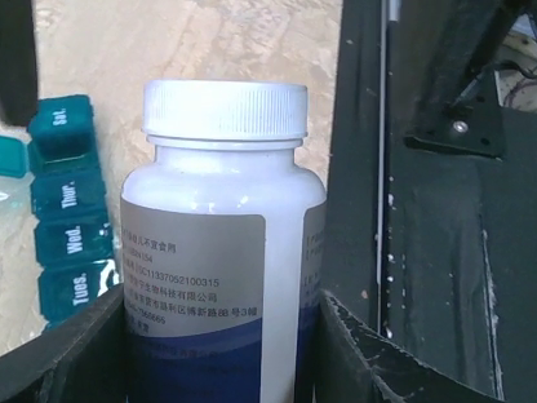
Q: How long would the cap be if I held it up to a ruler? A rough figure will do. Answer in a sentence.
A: The longest side of the cap is approximately 4 centimeters.
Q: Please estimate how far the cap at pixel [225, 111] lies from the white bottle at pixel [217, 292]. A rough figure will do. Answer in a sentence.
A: The 3D distance between the cap and the white bottle comes to 4 centimeters.
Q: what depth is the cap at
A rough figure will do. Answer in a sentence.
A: The cap appears at a camera distance of 10 centimeters.
